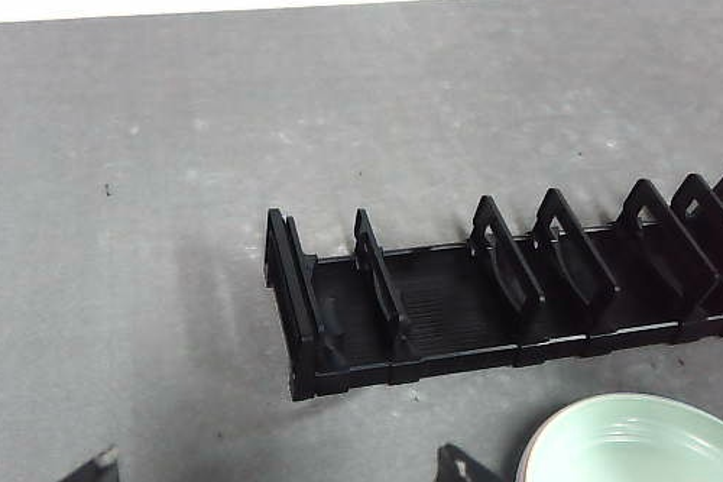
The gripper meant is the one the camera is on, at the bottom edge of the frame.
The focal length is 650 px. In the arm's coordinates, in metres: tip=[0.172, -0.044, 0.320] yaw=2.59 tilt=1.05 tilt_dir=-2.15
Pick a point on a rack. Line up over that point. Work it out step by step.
Rack: pixel (502, 303)
Spot straight below the gripper: below the picture
Offset right in the picture ≈ 0.181 m
Offset up in the picture ≈ 0.270 m
Picture right, in the arm's axes = (cos(yaw), sin(yaw)) = (cos(2.59), sin(2.59)) = (-0.852, 0.524)
Picture up, in the arm's axes = (-sin(yaw), cos(yaw)) = (-0.524, -0.852)
Move = offset right × picture right + offset up × picture up = 0.181 × (-0.852, 0.524) + 0.270 × (-0.524, -0.852) = (-0.296, -0.135) m
Goal = tip + move = (0.172, -0.044) + (-0.296, -0.135) = (-0.124, -0.179) m
Length of the move = √((-0.296)² + (-0.135)²) = 0.325 m
Lined up before the move (within 0.02 m)? 0.325 ≥ 0.02, so no
